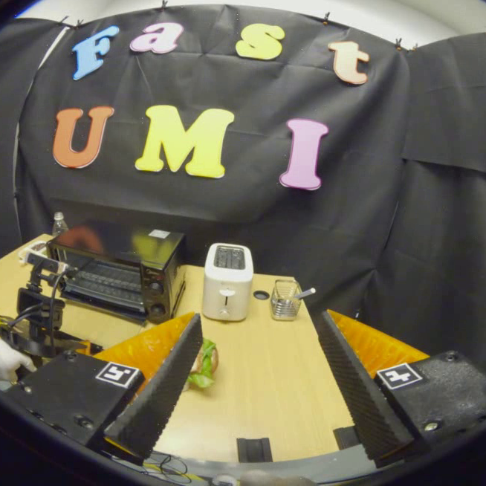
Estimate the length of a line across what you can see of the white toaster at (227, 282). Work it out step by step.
True size: about 11.3 cm
Edges: (204, 280), (250, 284)
Apparent size = sqrt((250 - 204)^2 + (284 - 280)^2) = 46 px
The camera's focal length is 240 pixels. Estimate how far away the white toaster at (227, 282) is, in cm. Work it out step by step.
Depth = focal length * true size / apparent size = 240 * 11.3 / 46 = 59.0 cm
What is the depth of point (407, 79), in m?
0.729
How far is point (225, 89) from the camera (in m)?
0.773
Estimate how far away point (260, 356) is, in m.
0.469
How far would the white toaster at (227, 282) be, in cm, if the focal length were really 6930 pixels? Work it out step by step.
Depth = focal length * true size / apparent size = 6930 * 11.3 / 46 = 1702.4 cm
